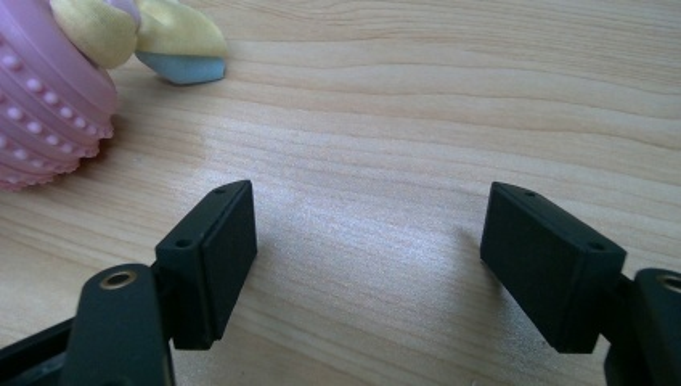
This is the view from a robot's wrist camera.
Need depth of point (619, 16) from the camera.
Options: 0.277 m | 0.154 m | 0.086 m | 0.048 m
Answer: 0.154 m
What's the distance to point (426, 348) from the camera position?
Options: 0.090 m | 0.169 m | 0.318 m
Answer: 0.090 m
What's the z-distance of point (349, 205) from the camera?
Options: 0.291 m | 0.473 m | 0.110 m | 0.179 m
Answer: 0.110 m
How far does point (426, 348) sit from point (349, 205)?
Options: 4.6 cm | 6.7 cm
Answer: 4.6 cm
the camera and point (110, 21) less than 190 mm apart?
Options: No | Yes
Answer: Yes
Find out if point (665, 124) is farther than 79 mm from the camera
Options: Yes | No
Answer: Yes
